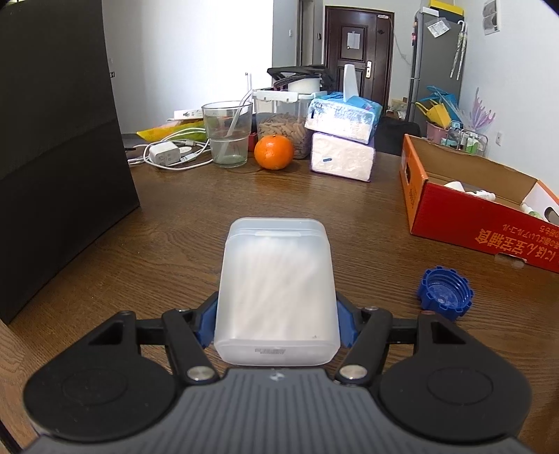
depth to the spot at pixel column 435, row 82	2099 mm.
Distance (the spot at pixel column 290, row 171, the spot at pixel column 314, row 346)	350 mm.
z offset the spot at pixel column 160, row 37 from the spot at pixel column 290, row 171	1914 mm.
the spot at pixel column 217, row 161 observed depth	433 mm.
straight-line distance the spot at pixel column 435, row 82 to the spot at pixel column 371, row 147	2772 mm.
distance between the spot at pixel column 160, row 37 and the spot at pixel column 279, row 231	3610 mm.
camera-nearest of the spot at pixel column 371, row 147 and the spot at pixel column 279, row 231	The spot at pixel column 279, row 231.
